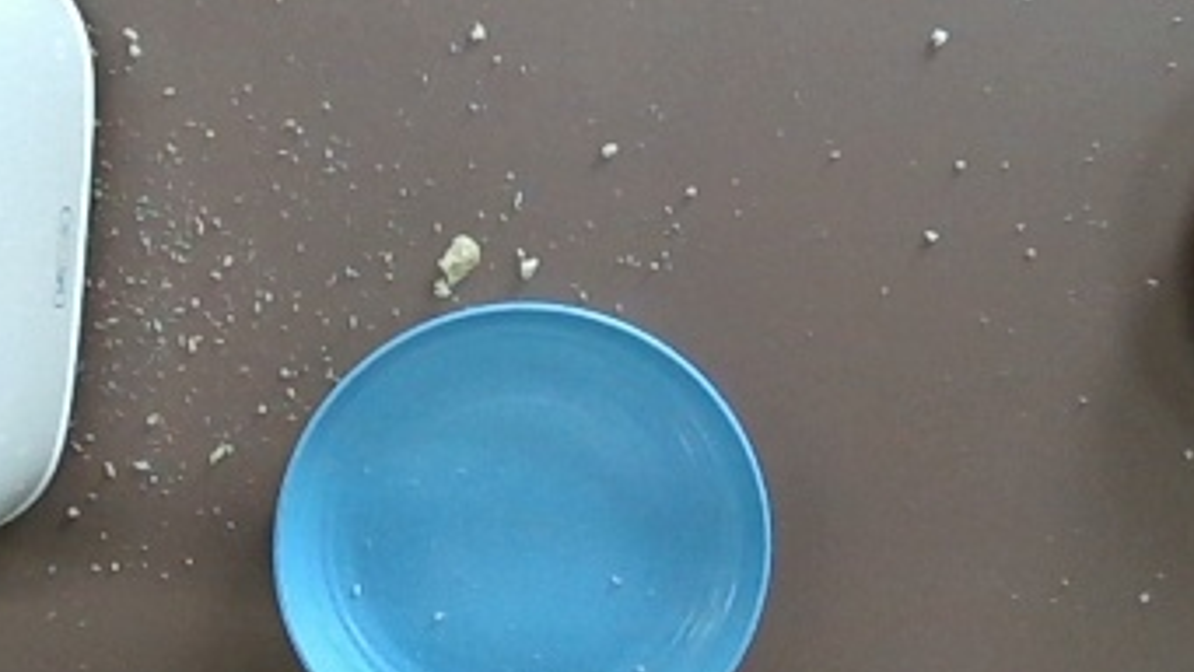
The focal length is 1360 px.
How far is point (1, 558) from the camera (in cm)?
55.9
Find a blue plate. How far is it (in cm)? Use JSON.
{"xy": [523, 509], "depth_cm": 55.6}
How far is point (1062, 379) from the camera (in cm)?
56.0
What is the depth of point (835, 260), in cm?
55.3
